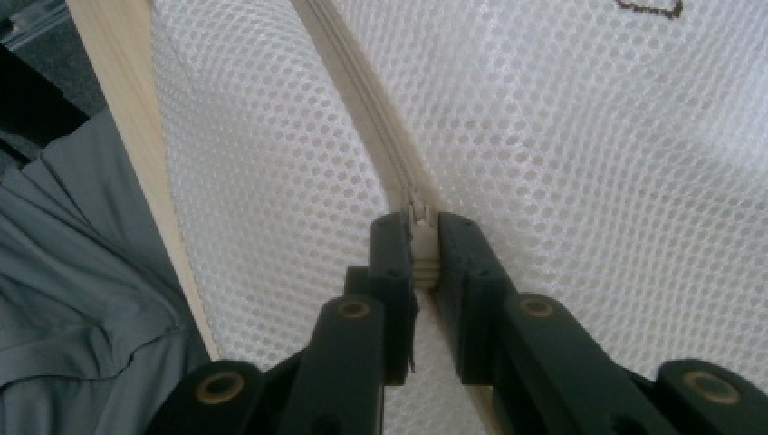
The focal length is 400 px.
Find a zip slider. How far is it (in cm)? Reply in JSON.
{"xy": [422, 216], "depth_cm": 10.3}
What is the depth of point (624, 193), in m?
0.117
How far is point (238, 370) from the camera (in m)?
0.058
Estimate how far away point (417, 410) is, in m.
0.099
